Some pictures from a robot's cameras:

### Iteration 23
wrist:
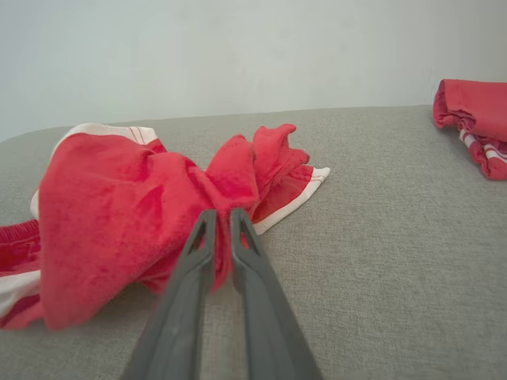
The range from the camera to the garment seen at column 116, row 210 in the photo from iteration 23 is 5.3in.

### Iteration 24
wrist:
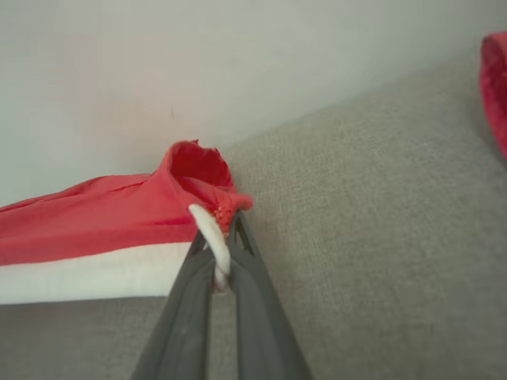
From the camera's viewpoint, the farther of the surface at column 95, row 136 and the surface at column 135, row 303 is the surface at column 95, row 136.
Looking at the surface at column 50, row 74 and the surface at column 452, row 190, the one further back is the surface at column 50, row 74.
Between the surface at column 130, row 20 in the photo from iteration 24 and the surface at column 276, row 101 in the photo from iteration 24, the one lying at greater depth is the surface at column 276, row 101 in the photo from iteration 24.

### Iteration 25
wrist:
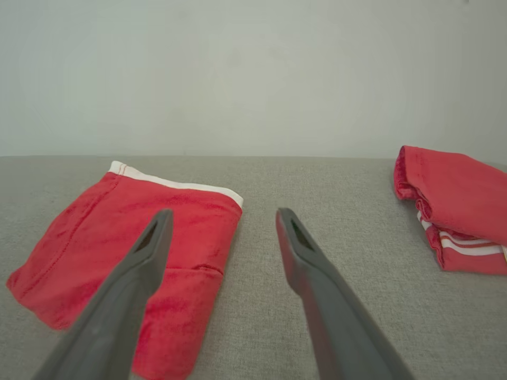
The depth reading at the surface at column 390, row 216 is 11.1in.
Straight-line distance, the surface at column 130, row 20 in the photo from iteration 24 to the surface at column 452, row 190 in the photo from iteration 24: 13.7in.
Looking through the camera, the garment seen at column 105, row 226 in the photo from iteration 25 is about 8.2in away.
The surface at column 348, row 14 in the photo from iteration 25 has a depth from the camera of 17.5in.
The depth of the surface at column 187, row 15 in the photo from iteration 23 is 20.5in.
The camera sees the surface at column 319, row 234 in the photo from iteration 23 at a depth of 7.6in.
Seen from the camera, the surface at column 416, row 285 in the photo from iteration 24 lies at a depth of 3.8in.
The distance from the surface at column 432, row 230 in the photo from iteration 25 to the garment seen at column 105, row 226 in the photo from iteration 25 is 11.5in.
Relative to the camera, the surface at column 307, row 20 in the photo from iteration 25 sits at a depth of 17.9in.
